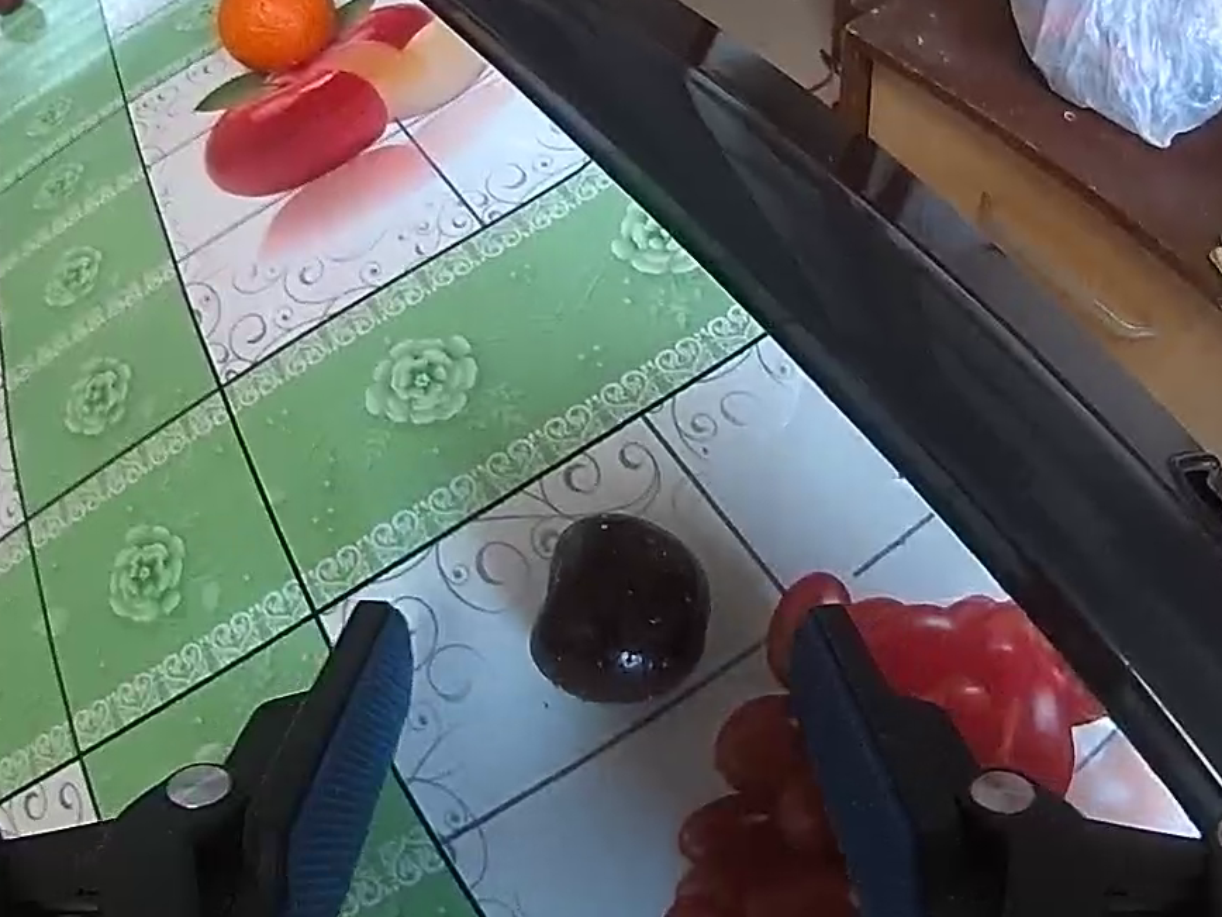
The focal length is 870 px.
The dark round fruit at (625, 603): how wide? 2.4 cm
Tell me the distance from the camera to the dark round fruit at (625, 603). 11.6 cm
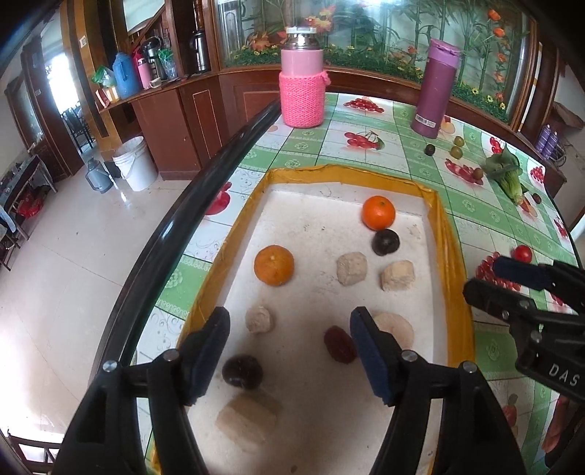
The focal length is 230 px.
Tell me the distance from the camera to the dark round fruit at (242, 370). 13.0 cm
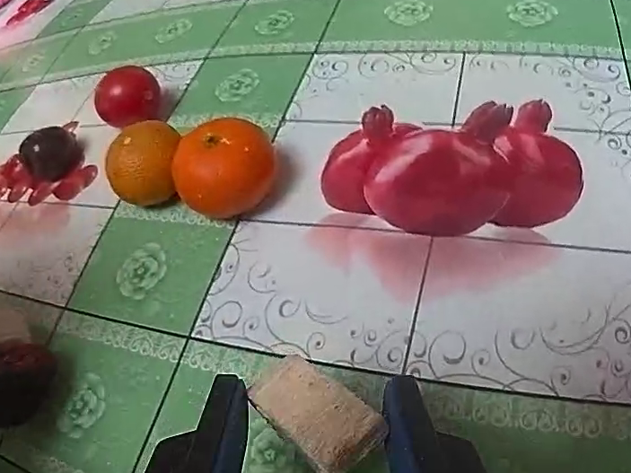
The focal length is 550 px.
Tell me the distance from the camera to the dark fruit at (50, 153). 22.7 cm
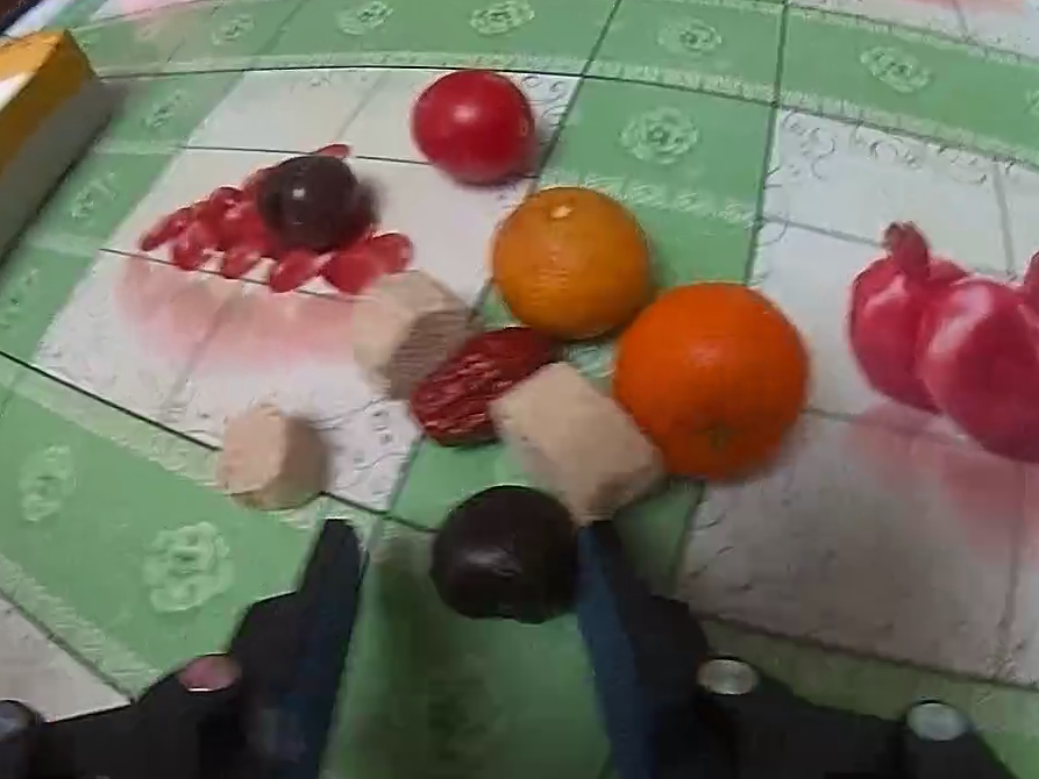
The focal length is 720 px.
Tell me the distance from the camera to the small orange at (571, 264). 13.3 cm
